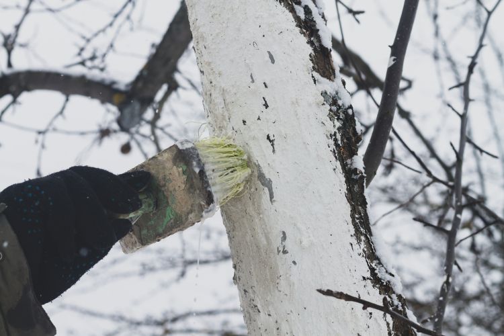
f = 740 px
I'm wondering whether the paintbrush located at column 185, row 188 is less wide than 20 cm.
yes
